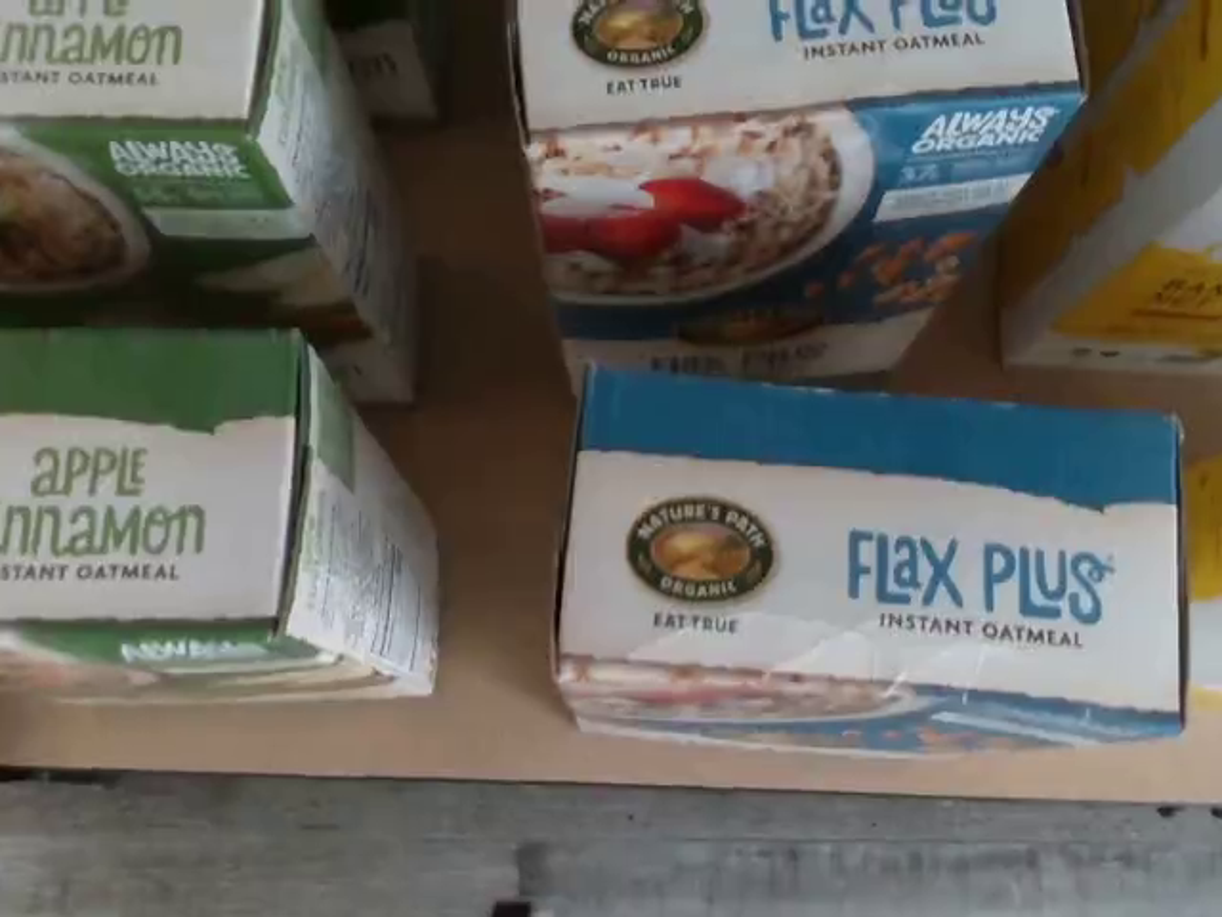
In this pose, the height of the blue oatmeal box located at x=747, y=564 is 0.206 metres.
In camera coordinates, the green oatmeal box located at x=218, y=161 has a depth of 0.261 metres.
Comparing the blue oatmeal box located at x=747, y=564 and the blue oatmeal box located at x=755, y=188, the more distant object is the blue oatmeal box located at x=755, y=188.
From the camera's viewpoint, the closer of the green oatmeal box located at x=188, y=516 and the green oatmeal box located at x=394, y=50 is the green oatmeal box located at x=188, y=516.
